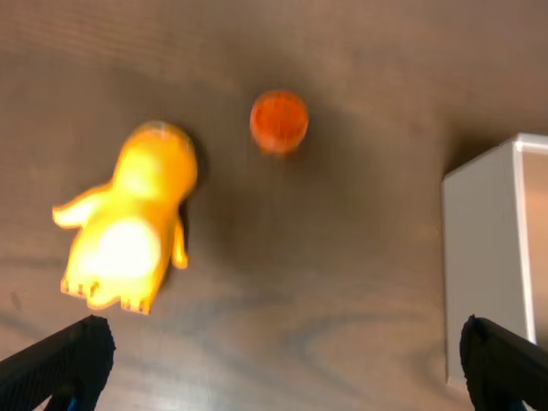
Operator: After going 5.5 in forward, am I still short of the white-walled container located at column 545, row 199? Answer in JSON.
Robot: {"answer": true}
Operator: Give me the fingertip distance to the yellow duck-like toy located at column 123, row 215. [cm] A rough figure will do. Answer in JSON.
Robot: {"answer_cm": 20}
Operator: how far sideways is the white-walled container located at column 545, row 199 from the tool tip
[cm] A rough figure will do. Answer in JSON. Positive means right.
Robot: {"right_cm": 26}
